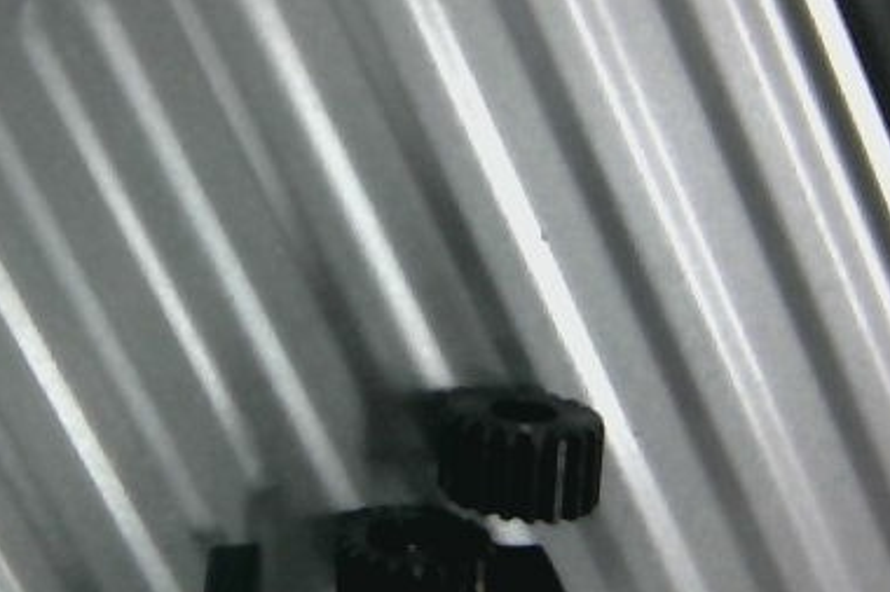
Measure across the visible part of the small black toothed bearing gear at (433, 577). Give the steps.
Real span ≈ 2.0 cm
Endpoints: (338, 577), (485, 577)
Apparent span = 485 − 338 = 147 px
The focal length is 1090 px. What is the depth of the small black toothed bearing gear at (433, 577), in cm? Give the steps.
Distance = focal length × real span / apparent span = 1090 × 2.0 / 147 = 14.8 cm
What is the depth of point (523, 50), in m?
0.153
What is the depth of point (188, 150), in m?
0.153
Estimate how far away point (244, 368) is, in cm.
15.8
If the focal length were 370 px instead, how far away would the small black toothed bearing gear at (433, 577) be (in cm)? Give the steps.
Distance = focal length × real span / apparent span = 370 × 2.0 / 147 = 5.0 cm
